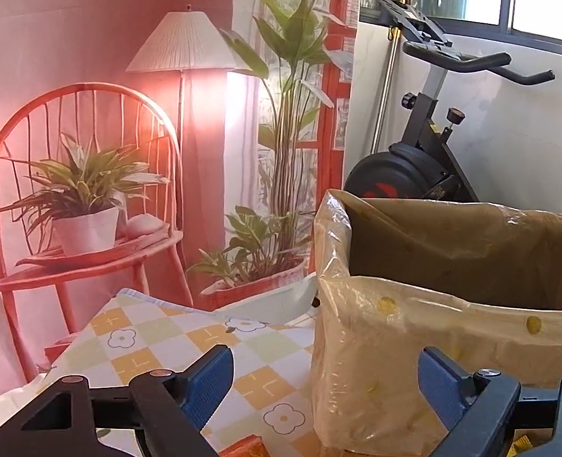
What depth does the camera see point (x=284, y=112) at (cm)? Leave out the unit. 93.8
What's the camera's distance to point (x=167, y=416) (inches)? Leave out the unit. 3.0
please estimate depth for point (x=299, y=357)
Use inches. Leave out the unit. 18.9
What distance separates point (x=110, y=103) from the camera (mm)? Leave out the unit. 679
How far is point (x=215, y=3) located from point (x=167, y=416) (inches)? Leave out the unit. 32.2
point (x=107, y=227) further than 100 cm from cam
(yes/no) No.
